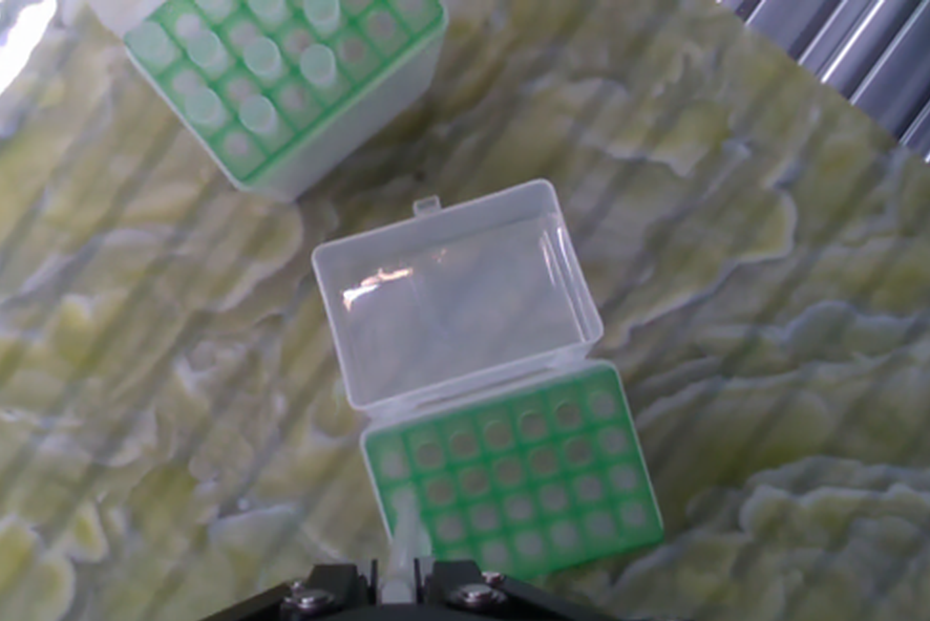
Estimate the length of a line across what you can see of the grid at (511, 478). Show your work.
Physical size ≈ 8.2 cm
Endpoints: (489, 402), (538, 573)
Size in pixels = sqrt((538 - 489)^2 + (573 - 402)^2) = 178 px
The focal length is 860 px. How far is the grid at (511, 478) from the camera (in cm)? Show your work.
Depth = focal length * physical size / size in pixels = 860 * 8.2 / 178 = 39.6 cm
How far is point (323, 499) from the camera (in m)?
0.533
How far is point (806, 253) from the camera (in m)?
0.522
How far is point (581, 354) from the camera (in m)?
0.411
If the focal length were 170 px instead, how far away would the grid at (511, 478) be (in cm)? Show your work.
Depth = focal length * physical size / size in pixels = 170 * 8.2 / 178 = 7.8 cm
